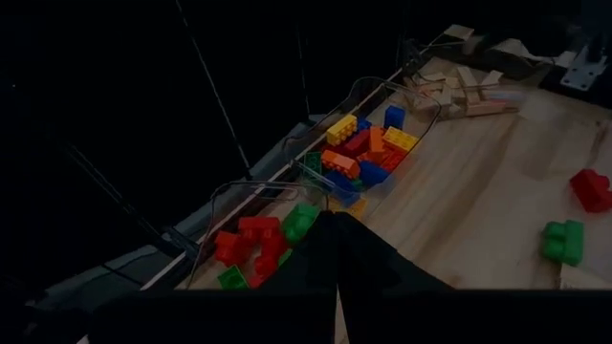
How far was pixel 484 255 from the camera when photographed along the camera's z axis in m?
0.464

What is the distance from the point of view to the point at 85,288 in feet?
4.738

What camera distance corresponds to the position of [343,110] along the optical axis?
0.612 m

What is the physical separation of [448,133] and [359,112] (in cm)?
18.9

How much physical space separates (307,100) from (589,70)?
1476 millimetres

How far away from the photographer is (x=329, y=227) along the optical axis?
3.55 inches

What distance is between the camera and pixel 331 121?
60.6cm

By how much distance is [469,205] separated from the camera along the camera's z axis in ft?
1.712

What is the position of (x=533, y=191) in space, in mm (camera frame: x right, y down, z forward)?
(387, 28, 528)

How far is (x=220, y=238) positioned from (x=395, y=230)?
27.6 centimetres

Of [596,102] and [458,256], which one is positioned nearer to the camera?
[458,256]

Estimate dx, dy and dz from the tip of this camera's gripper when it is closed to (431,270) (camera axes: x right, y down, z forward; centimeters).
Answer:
(17.3, 12.3, 34.7)

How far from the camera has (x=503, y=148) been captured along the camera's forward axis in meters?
0.596

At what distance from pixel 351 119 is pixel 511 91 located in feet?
1.301

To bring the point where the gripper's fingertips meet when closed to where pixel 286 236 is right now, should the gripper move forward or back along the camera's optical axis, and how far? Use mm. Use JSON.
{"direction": "forward", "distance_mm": 356}

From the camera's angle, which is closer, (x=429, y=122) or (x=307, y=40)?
(x=429, y=122)

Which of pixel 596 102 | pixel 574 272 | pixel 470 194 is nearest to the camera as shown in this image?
pixel 574 272

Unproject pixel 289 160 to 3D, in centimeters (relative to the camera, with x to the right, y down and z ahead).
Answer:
(-3.6, -2.9, 58.3)

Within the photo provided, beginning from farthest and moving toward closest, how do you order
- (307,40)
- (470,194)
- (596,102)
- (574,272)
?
(307,40) > (596,102) > (470,194) > (574,272)

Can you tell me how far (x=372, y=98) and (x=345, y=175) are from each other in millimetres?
237

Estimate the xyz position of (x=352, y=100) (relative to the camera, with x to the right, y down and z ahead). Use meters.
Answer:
(0.088, -0.149, 0.616)

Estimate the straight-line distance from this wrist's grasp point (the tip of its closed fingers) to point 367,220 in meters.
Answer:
0.426

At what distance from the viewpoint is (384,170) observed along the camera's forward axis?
54.6cm

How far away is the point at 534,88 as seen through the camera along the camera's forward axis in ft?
2.311

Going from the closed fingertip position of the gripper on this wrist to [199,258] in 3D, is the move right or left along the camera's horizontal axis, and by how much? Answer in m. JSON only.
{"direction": "left", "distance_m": 0.180}

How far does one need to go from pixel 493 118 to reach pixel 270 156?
1367 millimetres

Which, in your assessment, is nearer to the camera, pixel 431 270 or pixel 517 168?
pixel 431 270
